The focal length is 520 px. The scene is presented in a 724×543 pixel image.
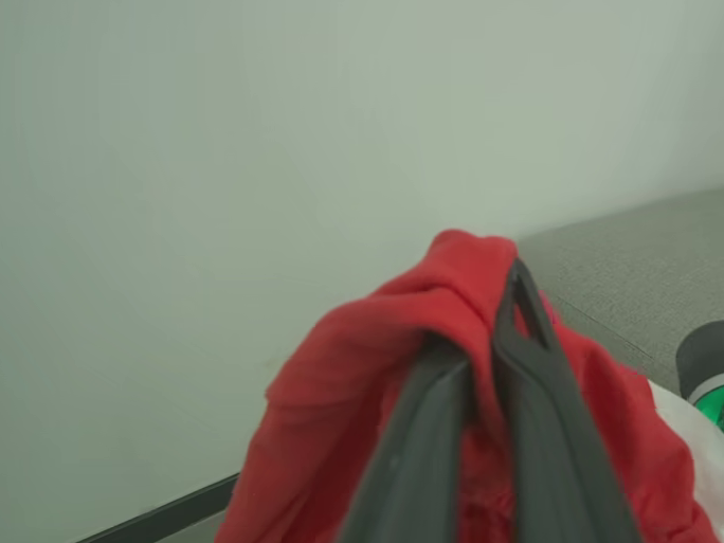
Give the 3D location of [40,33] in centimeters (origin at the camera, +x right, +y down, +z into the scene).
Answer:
(-22.6, -17.1, 41.1)

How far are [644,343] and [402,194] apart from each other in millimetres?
341

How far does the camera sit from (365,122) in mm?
574

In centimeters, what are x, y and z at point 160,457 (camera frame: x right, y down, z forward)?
(-22.1, 21.1, 64.8)

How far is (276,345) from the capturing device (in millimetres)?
657

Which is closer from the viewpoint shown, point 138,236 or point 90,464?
point 138,236

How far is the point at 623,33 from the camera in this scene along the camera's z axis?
69.7 cm

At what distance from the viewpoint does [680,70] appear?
80.7 cm

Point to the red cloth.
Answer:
[358, 379]

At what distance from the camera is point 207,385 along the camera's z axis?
0.633 m

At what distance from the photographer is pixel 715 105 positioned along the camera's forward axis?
3.027 feet

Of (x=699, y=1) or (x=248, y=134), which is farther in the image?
(x=699, y=1)

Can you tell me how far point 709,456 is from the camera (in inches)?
5.24

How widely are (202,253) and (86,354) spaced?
0.450 feet

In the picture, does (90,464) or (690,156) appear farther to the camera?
(690,156)

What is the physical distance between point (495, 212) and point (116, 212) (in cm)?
48.0

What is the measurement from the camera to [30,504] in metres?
0.587

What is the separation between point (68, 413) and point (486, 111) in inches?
22.22
